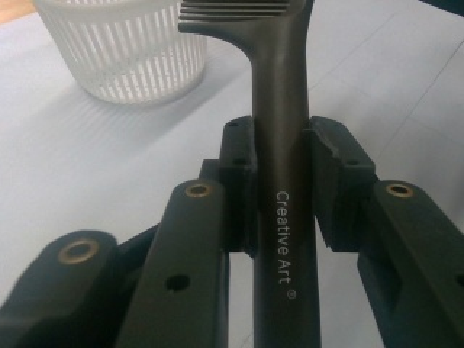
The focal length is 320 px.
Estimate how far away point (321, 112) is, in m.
0.298
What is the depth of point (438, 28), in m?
0.412
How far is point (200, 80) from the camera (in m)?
0.308
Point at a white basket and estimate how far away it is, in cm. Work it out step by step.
Pixel: (135, 61)
Edge pixels: (61, 52), (205, 52)
Apparent size = 205 - 61 = 144 px
Actual size ≈ 11.5 cm
Distance = focal length × actual size / apparent size = 320 × 11.5 / 144 = 25.6 cm
